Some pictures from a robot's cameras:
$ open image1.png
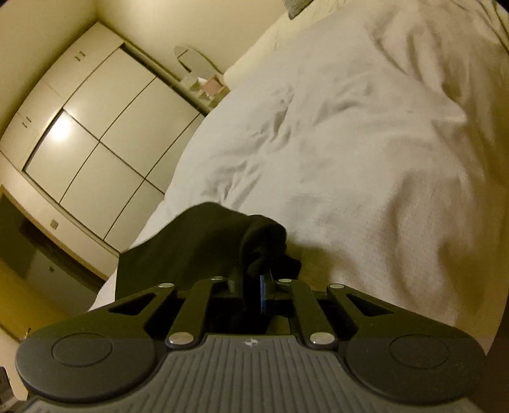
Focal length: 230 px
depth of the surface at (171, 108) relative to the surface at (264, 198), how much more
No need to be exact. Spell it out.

sixty-seven inches

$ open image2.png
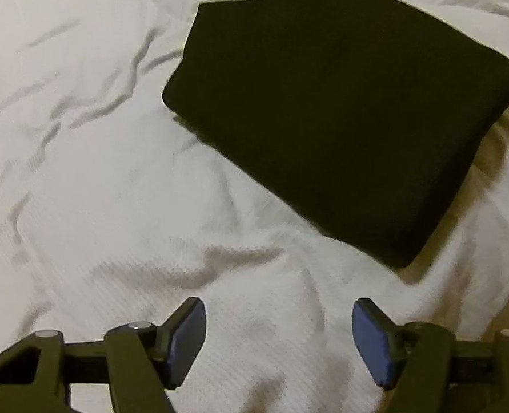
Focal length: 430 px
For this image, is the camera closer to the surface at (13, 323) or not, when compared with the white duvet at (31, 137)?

yes

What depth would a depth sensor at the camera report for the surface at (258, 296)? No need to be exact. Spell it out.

nine inches

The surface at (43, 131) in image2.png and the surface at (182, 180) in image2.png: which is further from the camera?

the surface at (43, 131) in image2.png

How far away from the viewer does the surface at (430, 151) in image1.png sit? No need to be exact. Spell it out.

five inches

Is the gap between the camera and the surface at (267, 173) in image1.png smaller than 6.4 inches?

no

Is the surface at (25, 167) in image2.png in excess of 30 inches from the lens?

no

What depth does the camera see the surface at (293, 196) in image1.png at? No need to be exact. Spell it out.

ten inches

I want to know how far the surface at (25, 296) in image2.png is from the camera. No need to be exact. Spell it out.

ten inches

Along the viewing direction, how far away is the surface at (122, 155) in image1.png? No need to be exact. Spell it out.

seventy-six inches

